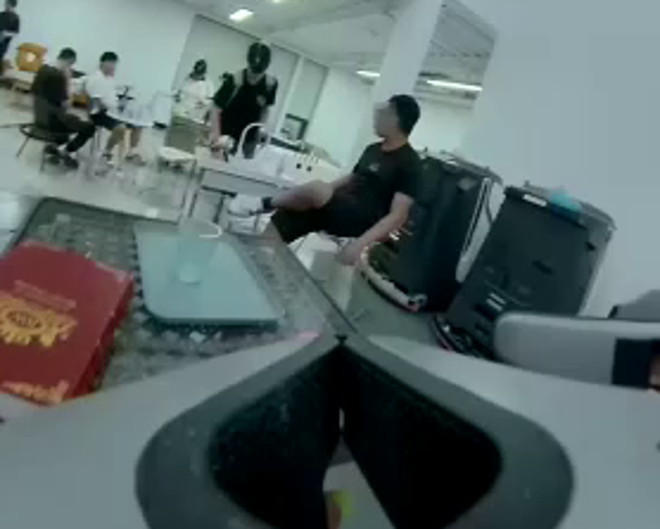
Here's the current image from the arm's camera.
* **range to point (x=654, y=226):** 172.6 centimeters
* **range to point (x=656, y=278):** 171.1 centimeters
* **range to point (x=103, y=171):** 330.7 centimeters
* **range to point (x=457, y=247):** 240.7 centimeters
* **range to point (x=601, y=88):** 194.4 centimeters
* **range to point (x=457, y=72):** 477.6 centimeters
